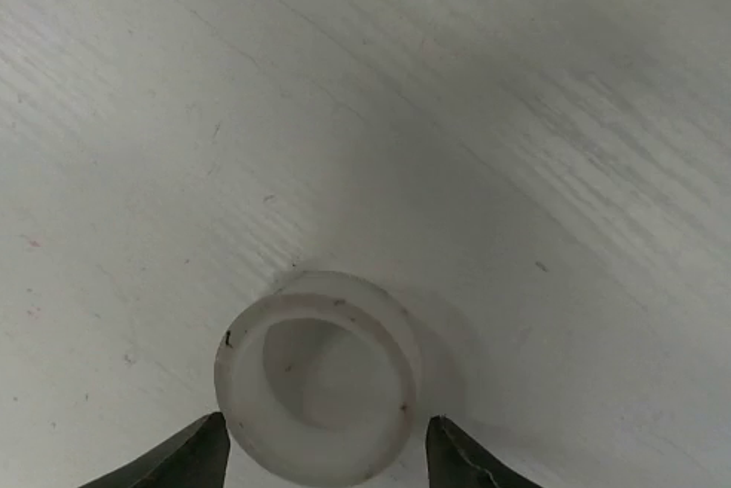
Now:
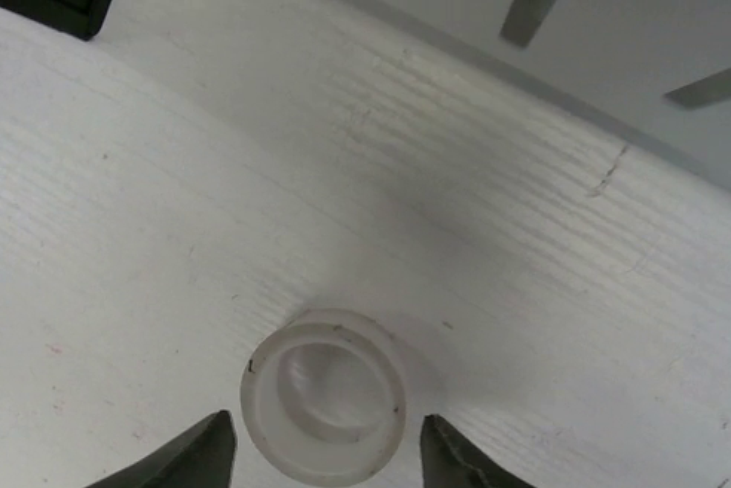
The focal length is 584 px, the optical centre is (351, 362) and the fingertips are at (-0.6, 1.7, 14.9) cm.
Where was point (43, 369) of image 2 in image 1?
[16, 265]
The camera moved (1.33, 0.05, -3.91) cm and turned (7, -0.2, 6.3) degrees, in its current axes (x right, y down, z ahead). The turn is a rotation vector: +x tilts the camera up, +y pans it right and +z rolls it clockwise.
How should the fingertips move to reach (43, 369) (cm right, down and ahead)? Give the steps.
Same point in image 1: (16, 265)
Lens distortion: small
With the camera's turn undone = (16, 265) rotated by (-7, 0.2, -6.3) degrees = (17, 374)
Disparity in x = 17 - 43 = -26 px
Pixels from centre = 17 - 351 = -334 px
Depth = (focal length * move right - pixels from centre * move ahead) / disparity = (584 * 1.33 - (-334) * (-3.91)) / (-26) = (776.72 - 1305.94) / (-26) = -529.22 / (-26) = 20.4 cm
Right of the camera = (x - centre x) * depth / focal length = (43 - 351) * 20.4 / 584 = -10.8 cm
Down from the camera = (y - centre y) * depth / focal length = (369 - 362) * 20.4 / 584 = 0.2 cm
Offset = (right, down, depth) - fingertips = (-10.8, 0.2, 20.4) - (-0.6, 1.7, 14.9) = (-10.2, -1.5, 5.5) cm
If I closed now, would that point be between the fingertips? no
